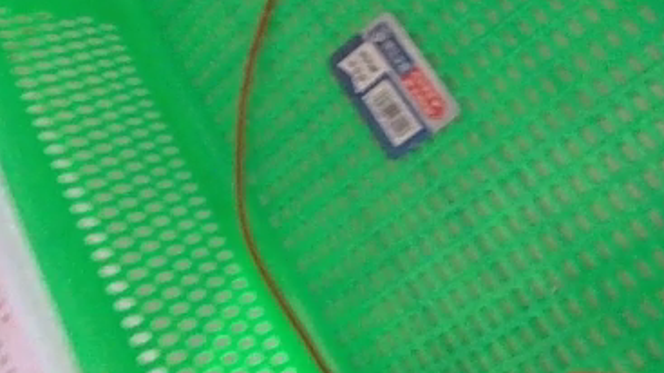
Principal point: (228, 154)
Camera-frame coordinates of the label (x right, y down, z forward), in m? (0.064, -0.034, 0.294)
